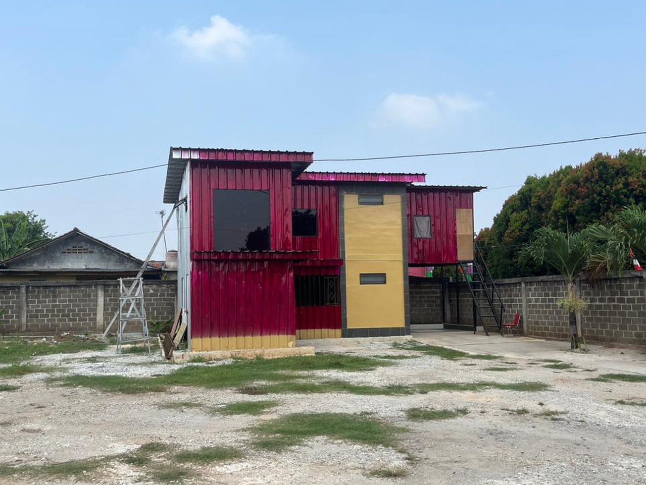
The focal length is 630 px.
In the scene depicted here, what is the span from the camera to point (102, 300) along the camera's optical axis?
22.7 metres

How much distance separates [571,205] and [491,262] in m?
7.44

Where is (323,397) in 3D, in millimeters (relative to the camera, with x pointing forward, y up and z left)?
(9827, -2411, -5)

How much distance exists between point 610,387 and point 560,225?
22018 mm

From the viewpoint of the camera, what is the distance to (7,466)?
19.6 ft

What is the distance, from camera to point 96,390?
1077 centimetres

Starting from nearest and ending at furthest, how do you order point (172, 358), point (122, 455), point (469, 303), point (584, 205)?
point (122, 455) → point (172, 358) → point (469, 303) → point (584, 205)

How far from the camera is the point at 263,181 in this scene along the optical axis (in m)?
16.5

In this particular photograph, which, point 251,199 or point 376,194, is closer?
point 251,199

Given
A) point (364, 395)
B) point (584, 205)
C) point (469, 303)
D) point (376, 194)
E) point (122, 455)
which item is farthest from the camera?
point (584, 205)

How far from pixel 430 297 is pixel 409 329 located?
702 centimetres

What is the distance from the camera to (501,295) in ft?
74.5

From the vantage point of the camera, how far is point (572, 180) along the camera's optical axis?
102ft

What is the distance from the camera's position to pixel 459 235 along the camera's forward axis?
75.6ft

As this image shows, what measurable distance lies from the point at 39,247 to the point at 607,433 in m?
26.7

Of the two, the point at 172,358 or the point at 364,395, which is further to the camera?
the point at 172,358

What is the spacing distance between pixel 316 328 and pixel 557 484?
15.3 m

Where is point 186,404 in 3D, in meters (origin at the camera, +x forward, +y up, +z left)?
(9.29, -2.41, 2.03)

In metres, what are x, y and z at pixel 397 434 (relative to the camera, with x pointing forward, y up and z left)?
(7.24, -2.20, -0.85)

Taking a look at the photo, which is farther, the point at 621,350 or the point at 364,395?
the point at 621,350

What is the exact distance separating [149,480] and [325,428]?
257 cm

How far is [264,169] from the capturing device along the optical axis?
1661cm

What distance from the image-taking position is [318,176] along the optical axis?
20.7 metres
